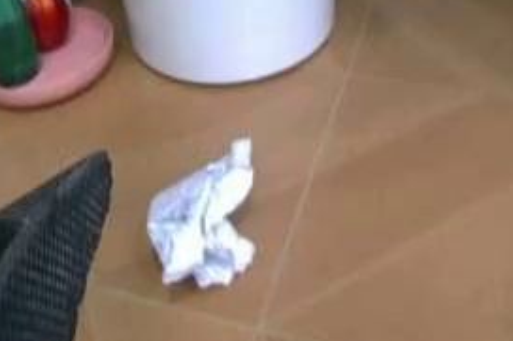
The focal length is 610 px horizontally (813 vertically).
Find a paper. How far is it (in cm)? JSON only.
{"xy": [197, 243], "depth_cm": 62.8}
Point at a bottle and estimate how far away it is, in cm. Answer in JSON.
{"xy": [8, 46], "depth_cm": 90.3}
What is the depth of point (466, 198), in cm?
72.9
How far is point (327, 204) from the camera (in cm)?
73.3
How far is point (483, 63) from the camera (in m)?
0.925
